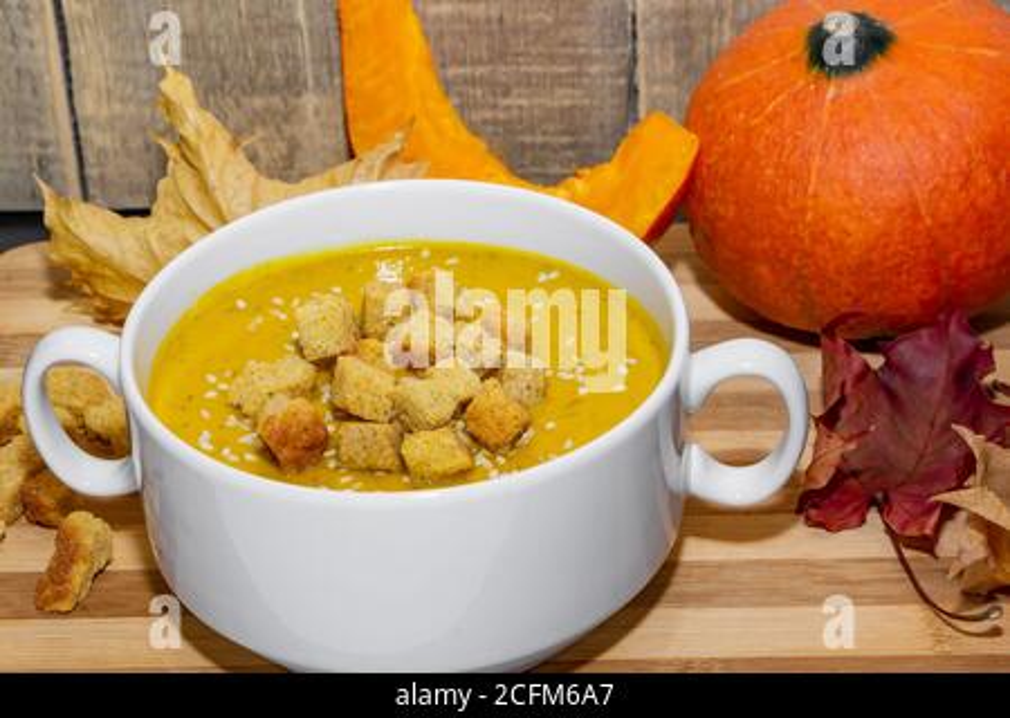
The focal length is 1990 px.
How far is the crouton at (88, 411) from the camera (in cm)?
52.3
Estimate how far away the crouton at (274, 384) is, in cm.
46.4
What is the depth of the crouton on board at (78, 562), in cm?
47.9
